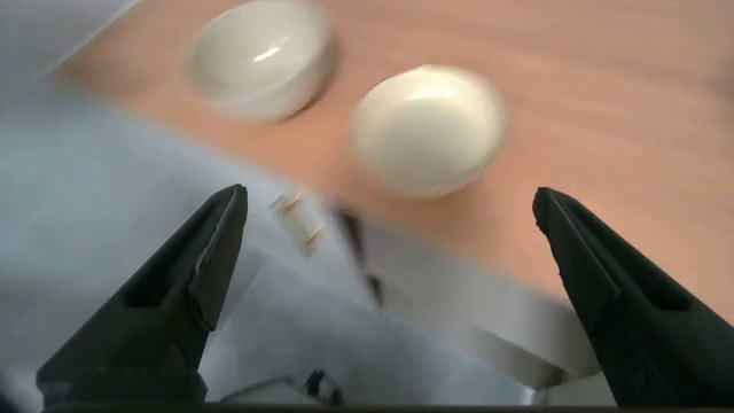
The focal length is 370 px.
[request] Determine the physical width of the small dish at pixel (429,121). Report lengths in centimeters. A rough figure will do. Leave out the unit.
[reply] 14
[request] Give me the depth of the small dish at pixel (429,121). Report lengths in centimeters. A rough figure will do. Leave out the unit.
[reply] 35
